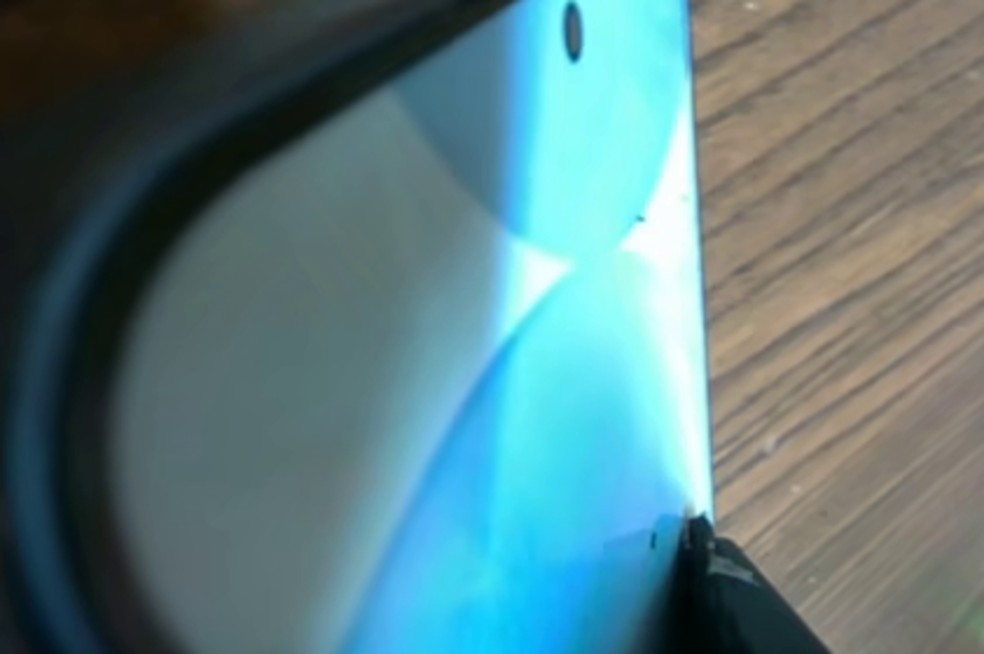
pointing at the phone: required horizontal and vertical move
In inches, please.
0.9 inches to the left and 1.8 inches up to line up with the phone.
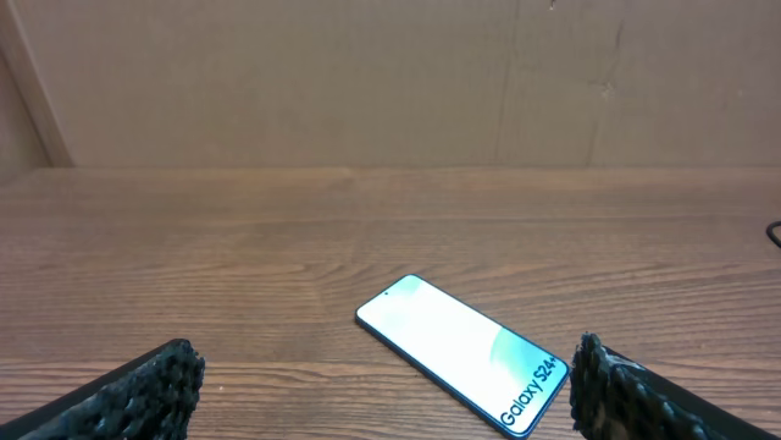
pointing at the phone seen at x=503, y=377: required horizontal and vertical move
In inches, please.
3.1 inches to the right and 5.9 inches down to line up with the phone.
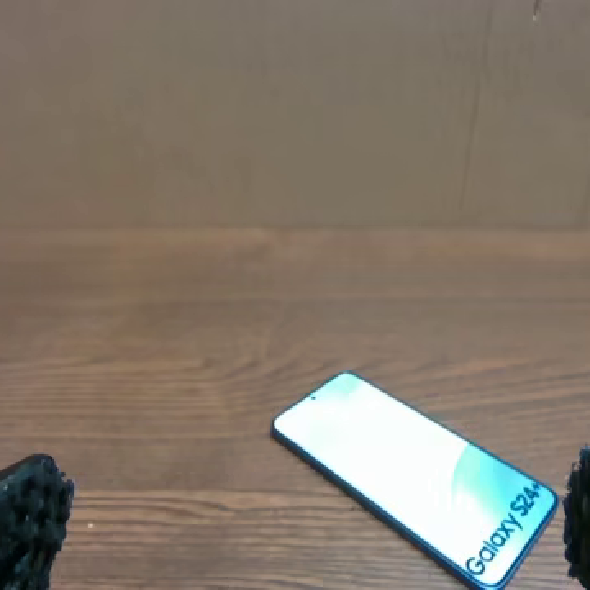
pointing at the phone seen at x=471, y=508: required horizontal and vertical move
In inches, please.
3.1 inches to the right and 6.0 inches down to line up with the phone.
